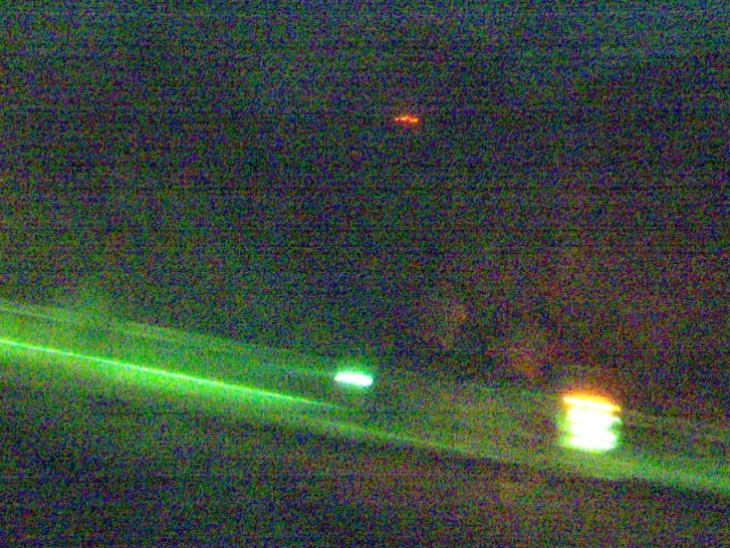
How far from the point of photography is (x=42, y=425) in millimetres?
7255

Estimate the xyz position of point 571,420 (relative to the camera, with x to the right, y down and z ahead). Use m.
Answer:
(3.07, 2.11, 14.77)

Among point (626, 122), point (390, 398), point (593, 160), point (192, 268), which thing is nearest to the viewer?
point (390, 398)

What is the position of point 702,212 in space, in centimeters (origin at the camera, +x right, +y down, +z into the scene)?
(931, -162, 2744)

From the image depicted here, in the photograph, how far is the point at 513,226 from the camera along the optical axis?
27391 mm

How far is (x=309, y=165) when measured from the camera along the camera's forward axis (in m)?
32.5

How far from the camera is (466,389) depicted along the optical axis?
15.4 metres

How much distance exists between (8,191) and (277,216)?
10.5 m

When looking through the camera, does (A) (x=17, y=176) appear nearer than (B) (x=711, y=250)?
No

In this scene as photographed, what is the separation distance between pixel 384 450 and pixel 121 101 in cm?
2634

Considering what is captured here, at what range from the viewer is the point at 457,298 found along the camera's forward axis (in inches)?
1252

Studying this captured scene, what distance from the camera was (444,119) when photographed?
30432 mm

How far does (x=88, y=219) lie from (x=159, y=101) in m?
4.49

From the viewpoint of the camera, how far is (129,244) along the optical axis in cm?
3293

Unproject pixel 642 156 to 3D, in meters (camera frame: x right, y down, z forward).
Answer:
(7.81, -3.17, 27.94)

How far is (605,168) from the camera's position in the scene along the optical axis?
84.1 ft

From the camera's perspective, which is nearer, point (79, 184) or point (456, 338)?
point (456, 338)

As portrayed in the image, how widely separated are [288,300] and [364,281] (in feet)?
7.95

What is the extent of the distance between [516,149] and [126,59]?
44.4 ft

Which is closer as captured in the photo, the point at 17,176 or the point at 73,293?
the point at 73,293

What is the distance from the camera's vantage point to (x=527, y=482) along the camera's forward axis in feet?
26.6

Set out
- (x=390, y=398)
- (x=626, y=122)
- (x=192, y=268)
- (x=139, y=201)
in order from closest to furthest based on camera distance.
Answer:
(x=390, y=398)
(x=626, y=122)
(x=192, y=268)
(x=139, y=201)

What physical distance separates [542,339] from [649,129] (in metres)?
7.89
